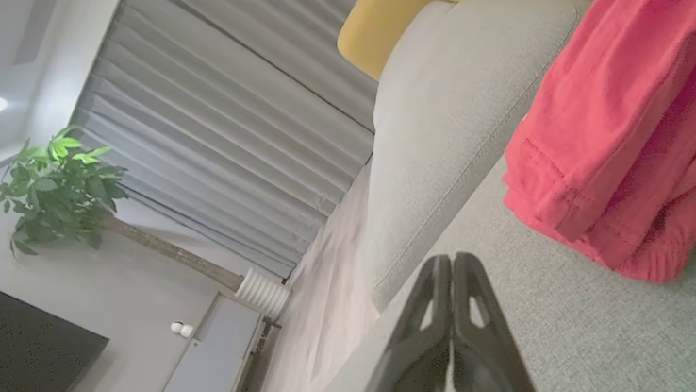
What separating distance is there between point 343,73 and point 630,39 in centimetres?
368.8

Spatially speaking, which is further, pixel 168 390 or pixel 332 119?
pixel 332 119

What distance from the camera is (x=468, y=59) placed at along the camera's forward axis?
84.6 centimetres

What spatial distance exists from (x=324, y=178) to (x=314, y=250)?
65.4 centimetres

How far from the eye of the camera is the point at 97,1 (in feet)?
11.959

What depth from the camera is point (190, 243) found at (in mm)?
4166

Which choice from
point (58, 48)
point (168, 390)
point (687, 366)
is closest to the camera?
point (687, 366)

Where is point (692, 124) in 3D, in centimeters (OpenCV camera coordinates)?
(11.6, -2.6, 14.0)

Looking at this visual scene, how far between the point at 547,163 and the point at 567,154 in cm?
1.1

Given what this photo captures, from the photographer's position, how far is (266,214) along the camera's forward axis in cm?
424.2

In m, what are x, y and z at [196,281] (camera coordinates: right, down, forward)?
(-1.137, 0.668, 3.835)

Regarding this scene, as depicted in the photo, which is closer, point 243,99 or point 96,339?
point 96,339

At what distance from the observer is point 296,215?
4.224 meters

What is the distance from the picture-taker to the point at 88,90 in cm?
399.1

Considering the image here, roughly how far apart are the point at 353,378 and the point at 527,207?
31.2 centimetres

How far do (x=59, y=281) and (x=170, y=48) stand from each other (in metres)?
1.780

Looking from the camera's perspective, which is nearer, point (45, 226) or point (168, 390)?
point (168, 390)

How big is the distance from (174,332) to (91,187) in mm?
1111

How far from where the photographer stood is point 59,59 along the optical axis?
150.36 inches

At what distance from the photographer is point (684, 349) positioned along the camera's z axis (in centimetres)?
14.9

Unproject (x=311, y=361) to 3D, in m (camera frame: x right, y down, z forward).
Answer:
(-0.164, 0.756, 2.155)

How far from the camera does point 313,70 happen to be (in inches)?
148.69

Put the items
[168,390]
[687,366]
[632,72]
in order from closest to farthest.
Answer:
[687,366] → [632,72] → [168,390]
